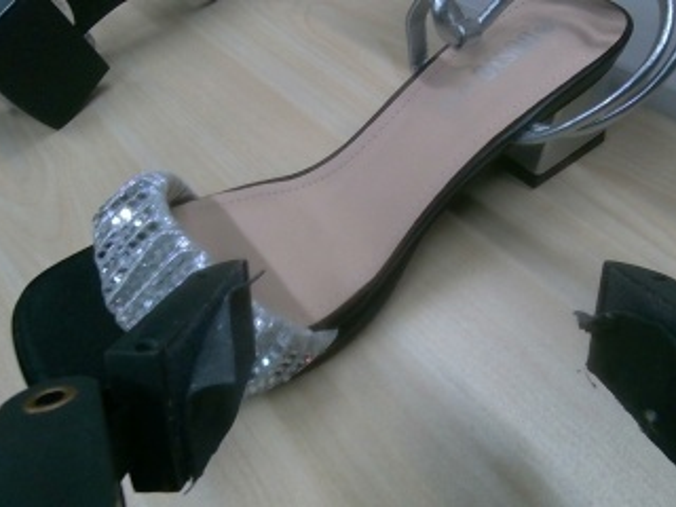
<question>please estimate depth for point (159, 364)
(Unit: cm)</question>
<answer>6.5 centimetres</answer>
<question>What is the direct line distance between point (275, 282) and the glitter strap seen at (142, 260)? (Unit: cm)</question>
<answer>4.6 centimetres</answer>
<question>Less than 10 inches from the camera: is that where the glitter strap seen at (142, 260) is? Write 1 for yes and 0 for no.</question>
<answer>1</answer>
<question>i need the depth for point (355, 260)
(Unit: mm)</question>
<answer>169 millimetres</answer>
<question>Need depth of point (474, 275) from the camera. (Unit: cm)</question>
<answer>16.6 centimetres</answer>
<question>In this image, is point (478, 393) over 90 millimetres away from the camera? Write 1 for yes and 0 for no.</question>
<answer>1</answer>
